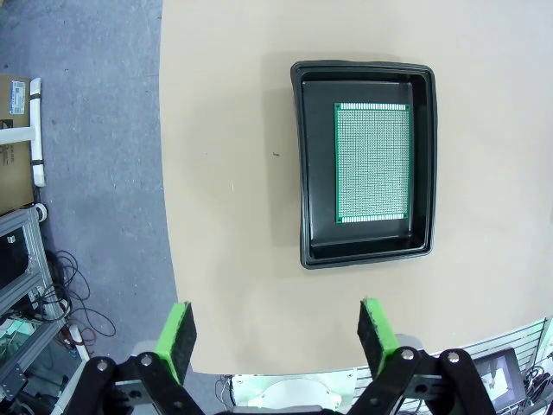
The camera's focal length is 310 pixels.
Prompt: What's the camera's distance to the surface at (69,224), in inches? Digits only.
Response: 46.4

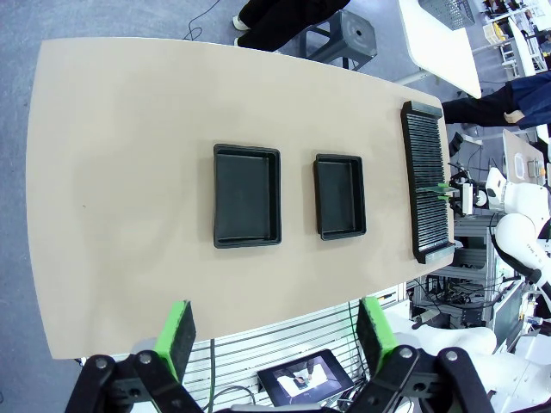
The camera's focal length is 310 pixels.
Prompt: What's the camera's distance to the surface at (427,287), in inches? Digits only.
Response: 81.9

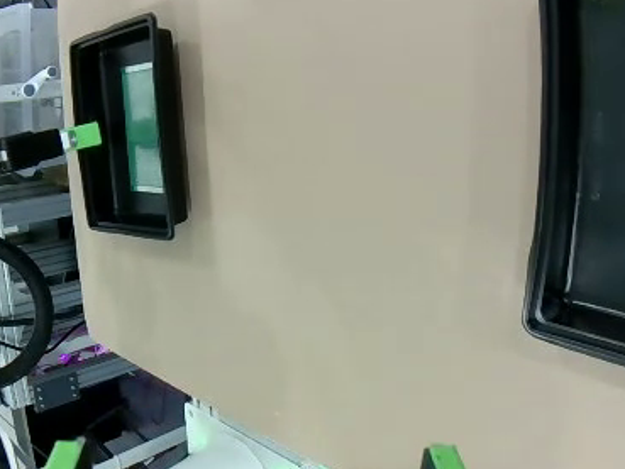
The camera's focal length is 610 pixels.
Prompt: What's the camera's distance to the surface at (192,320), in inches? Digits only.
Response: 21.9

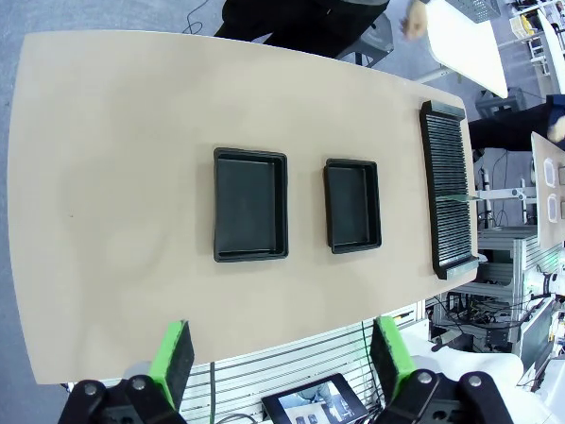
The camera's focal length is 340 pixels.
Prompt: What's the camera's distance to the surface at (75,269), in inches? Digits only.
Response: 18.0

